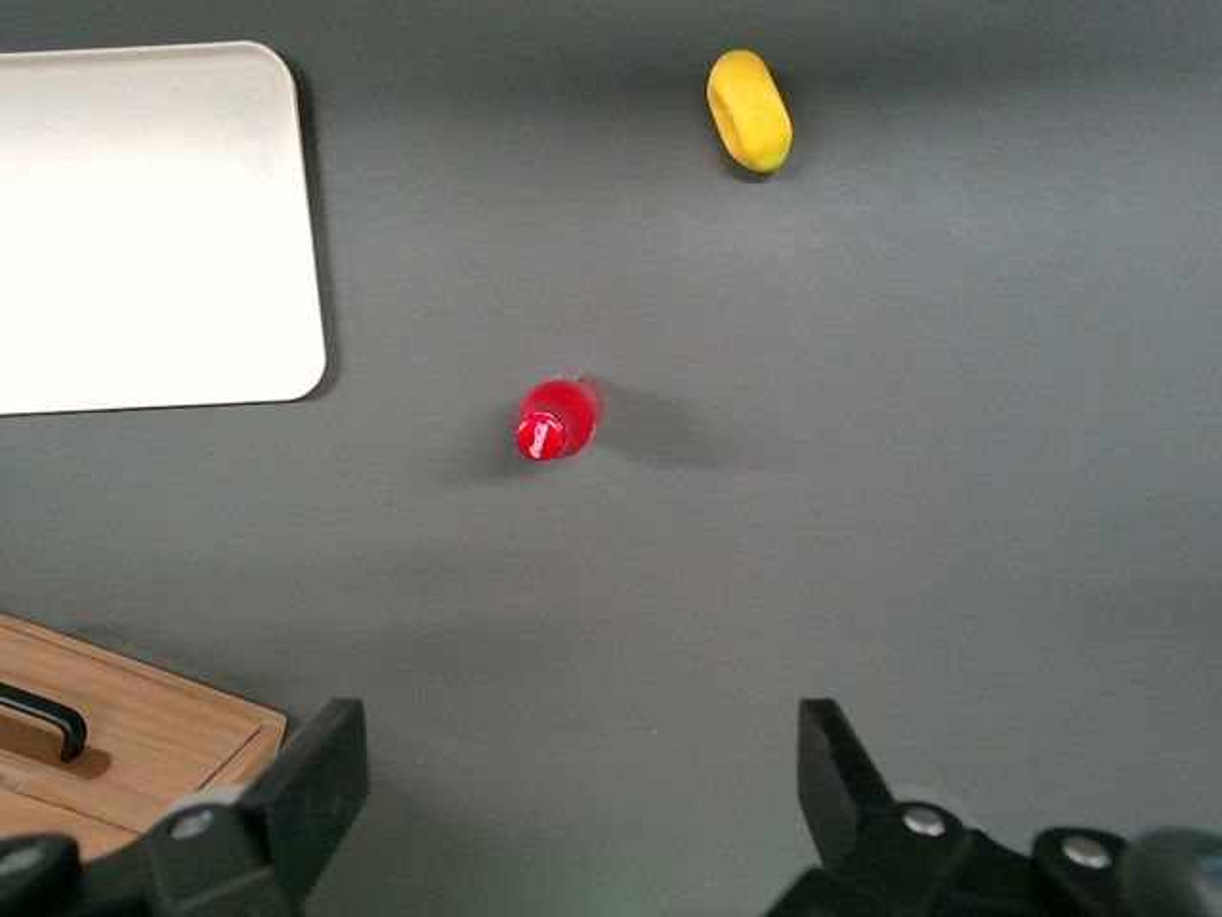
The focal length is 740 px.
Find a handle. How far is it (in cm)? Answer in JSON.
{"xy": [14, 698], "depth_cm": 51.7}
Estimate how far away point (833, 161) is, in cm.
56.5
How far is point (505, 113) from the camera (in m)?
0.562
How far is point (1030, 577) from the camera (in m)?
0.624
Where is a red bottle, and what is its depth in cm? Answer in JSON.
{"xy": [562, 409], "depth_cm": 42.9}
